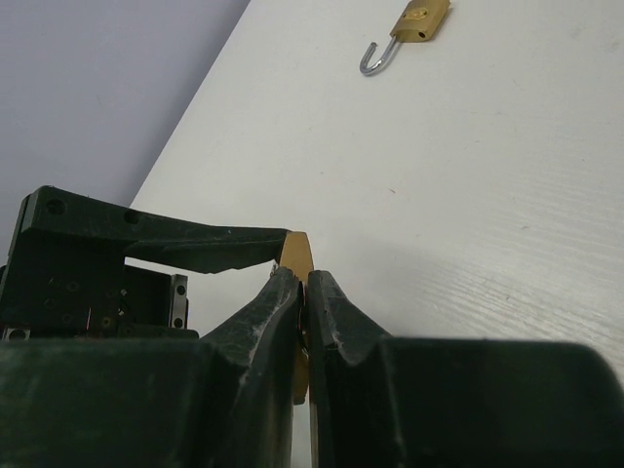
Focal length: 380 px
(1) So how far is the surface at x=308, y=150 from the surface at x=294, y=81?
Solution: 131 millimetres
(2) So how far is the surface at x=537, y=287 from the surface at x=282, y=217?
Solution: 241 millimetres
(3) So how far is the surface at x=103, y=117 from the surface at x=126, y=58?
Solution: 107 millimetres
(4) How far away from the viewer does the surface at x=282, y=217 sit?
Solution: 394 millimetres
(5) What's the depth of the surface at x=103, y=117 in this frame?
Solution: 644 millimetres
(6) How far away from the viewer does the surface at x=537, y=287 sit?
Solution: 222 millimetres
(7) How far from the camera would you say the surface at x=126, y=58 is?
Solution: 638 millimetres
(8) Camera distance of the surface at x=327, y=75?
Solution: 448 millimetres
